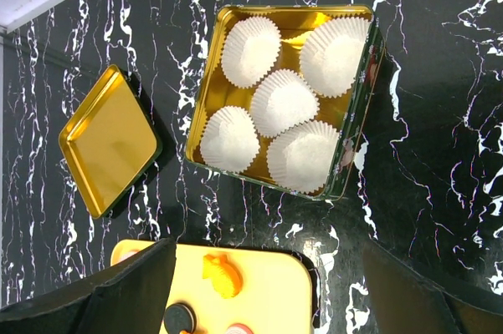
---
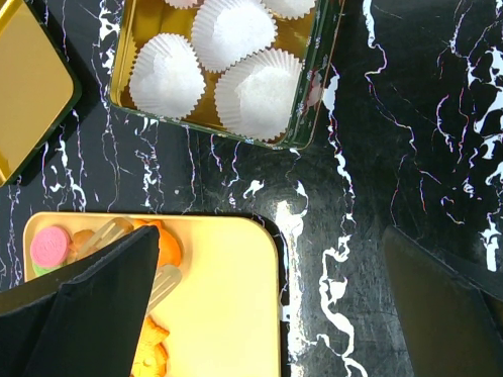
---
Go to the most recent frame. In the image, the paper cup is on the left.
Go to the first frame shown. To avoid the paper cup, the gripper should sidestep left.
